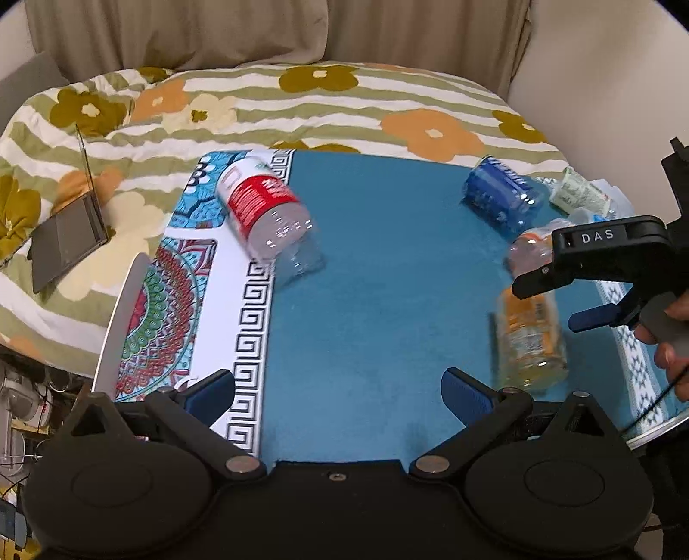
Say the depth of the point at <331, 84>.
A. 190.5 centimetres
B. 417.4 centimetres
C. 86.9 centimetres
C.
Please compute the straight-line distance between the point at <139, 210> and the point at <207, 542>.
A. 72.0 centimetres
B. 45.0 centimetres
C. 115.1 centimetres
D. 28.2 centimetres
A.
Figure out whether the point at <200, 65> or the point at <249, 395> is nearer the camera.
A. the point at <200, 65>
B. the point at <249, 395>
B.
